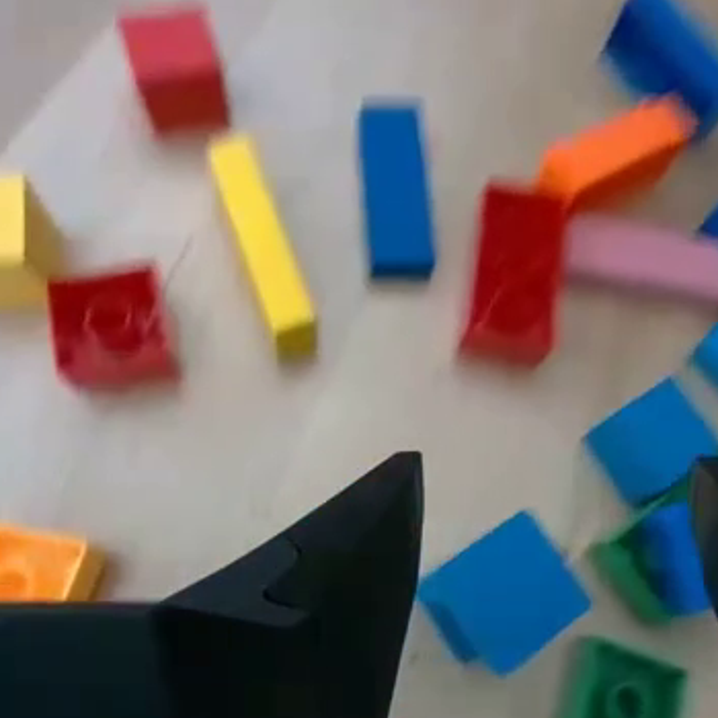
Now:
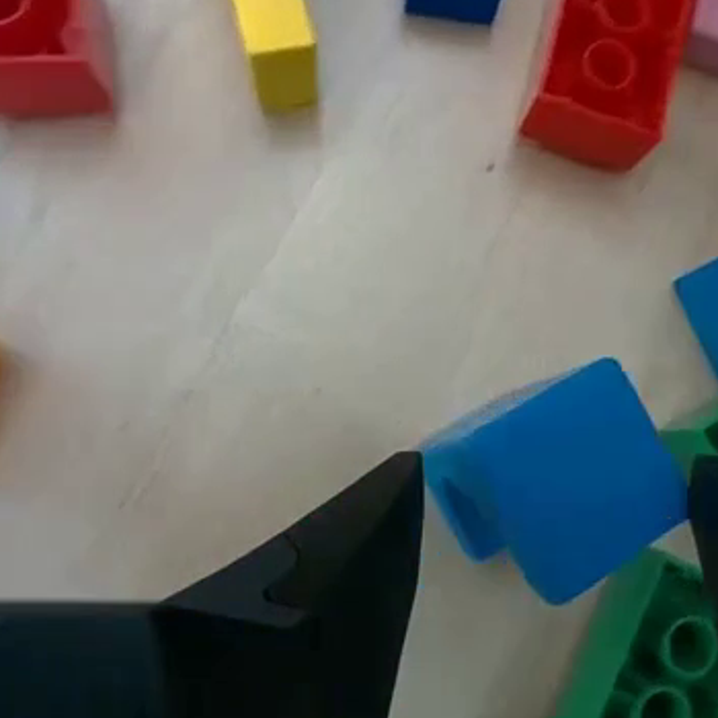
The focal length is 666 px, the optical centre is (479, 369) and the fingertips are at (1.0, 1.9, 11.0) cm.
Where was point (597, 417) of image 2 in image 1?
[524, 543]
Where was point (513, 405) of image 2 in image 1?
[467, 545]
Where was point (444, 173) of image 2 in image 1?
[408, 384]
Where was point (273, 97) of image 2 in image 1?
[287, 351]
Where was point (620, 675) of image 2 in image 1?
out of view
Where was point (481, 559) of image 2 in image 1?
[465, 661]
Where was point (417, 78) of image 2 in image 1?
[383, 320]
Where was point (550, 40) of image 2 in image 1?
[471, 288]
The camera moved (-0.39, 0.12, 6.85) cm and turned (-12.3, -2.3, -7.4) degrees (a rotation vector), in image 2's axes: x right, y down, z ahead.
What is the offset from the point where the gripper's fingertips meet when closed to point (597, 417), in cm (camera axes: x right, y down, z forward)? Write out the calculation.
Match in image 1: (524, 543)
Lens distortion: small
Without the rotation = (524, 543) rotated by (12.3, 2.3, 7.4) degrees = (536, 403)
Shift in x = 536 - 597 = -61 px
Pixels from centre = 536 - 479 = 57 px
Depth = (focal length * move right - pixels from centre * move ahead) / shift = (666 * (-0.39) - 57 * 6.85) / (-61) = (-259.74 - 390.45) / (-61) = -650.19 / (-61) = 10.7 cm
Right of the camera = (x - centre x) * depth / focal length = (597 - 479) * 10.7 / 666 = 1.9 cm
Down from the camera = (y - centre y) * depth / focal length = (417 - 369) * 10.7 / 666 = 0.8 cm
Offset = (right, down, depth) - fingertips = (1.9, 0.8, 10.7) - (1.0, 1.9, 11.0) = (0.9, -1.1, -0.3) cm
Between the fingers? maybe
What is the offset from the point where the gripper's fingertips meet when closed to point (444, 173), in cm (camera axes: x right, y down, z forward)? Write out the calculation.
Match in image 1: (408, 384)
Lens distortion: small
Without the rotation = (408, 384) rotated by (12.3, 2.3, 7.4) degrees = (442, 232)
Shift in y = 232 - 173 = 59 px
Pixels from centre = 232 - 369 = -137 px
Depth = (focal length * move down - pixels from centre * move ahead) / shift = (666 * 0.12 - (-137) * 6.85) / 59 = (79.92 - (-938.45)) / 59 = 1018.37 / 59 = 17.3 cm
Right of the camera = (x - centre x) * depth / focal length = (444 - 479) * 17.3 / 666 = -0.9 cm
Down from the camera = (y - centre y) * depth / focal length = (173 - 369) * 17.3 / 666 = -5.1 cm
Offset = (right, down, depth) - fingertips = (-0.9, -5.1, 17.3) - (1.0, 1.9, 11.0) = (-1.9, -7.0, 6.3) cm
Between the fingers? no
